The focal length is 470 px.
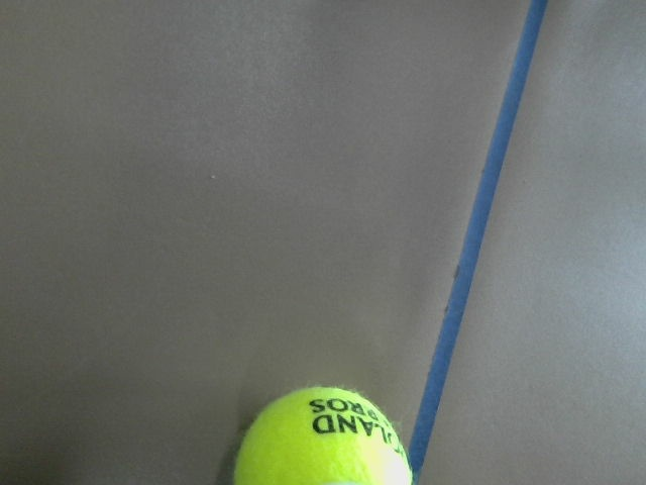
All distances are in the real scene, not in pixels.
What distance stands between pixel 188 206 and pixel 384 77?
0.116 metres

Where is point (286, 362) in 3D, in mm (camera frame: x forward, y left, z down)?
(219, 18, 57)

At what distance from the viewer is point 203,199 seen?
8.25 inches

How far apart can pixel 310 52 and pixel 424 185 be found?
0.087 metres

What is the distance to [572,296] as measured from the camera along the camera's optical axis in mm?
265

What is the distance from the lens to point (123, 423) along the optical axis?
0.199 meters

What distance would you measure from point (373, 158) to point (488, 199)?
0.223 feet

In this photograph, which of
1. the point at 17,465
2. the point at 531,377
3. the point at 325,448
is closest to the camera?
the point at 325,448

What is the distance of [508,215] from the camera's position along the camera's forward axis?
254mm

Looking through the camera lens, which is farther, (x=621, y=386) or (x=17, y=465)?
(x=621, y=386)

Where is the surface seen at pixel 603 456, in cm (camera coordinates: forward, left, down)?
(26.8, -16.1, 12.4)

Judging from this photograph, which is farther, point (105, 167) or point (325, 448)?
point (105, 167)

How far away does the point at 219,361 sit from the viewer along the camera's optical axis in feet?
0.690

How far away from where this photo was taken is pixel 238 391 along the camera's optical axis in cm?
21.2

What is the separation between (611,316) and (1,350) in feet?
1.014

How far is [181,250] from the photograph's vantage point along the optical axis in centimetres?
20.7

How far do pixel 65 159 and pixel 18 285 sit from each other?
0.180 feet

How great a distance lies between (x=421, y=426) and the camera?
0.775 feet

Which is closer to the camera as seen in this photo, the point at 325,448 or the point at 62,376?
the point at 325,448

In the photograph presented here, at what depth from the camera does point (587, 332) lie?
0.267 m

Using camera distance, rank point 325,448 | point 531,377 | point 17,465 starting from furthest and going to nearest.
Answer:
1. point 531,377
2. point 17,465
3. point 325,448

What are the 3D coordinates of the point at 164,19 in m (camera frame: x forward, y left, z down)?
(0.206, 0.071, -0.098)

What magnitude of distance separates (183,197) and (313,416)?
0.108m
